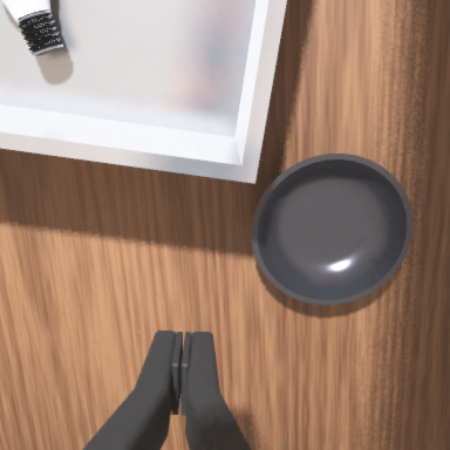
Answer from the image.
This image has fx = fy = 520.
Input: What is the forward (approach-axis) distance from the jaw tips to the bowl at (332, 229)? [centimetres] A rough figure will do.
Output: about 14 centimetres
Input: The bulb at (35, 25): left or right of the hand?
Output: left
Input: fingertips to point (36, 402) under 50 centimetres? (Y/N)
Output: Y
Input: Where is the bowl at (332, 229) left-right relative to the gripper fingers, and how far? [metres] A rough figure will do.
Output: right by 0.07 metres
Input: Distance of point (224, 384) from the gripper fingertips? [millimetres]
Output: about 182 millimetres
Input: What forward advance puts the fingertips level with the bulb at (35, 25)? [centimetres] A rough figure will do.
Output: about 12 centimetres
